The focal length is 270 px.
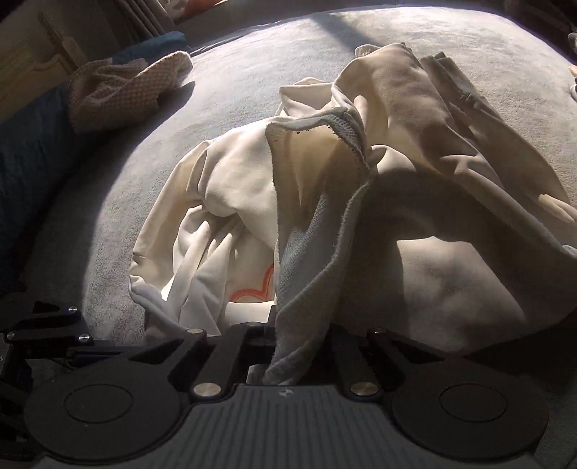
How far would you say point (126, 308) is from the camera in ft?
0.813

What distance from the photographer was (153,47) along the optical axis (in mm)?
667

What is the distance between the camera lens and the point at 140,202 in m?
0.327

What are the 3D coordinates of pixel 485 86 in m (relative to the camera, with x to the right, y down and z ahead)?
(0.274, -0.226, 0.248)

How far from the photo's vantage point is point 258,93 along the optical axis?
37.8 cm

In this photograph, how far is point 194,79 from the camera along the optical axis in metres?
0.553

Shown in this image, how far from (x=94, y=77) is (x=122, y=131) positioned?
267 mm

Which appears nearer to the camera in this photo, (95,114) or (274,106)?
(274,106)

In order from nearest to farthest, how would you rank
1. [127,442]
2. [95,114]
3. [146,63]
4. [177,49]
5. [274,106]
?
[127,442], [274,106], [95,114], [146,63], [177,49]

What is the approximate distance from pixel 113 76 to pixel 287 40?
50.3 cm

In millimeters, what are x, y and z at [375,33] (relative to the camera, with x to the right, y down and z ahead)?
(187, -460, 417)

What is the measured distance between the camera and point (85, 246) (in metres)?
0.345

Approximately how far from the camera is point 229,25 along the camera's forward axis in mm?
1187

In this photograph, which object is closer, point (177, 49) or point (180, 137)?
point (180, 137)

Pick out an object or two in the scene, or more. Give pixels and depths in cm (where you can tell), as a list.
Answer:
- crumpled cream garment (360, 188)
- grey-covered bed (288, 54): 45.2 cm
- checked cloth (122, 90): 44.9 cm

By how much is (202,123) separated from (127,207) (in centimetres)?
17.6

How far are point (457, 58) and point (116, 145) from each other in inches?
28.22

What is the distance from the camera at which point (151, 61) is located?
665 mm
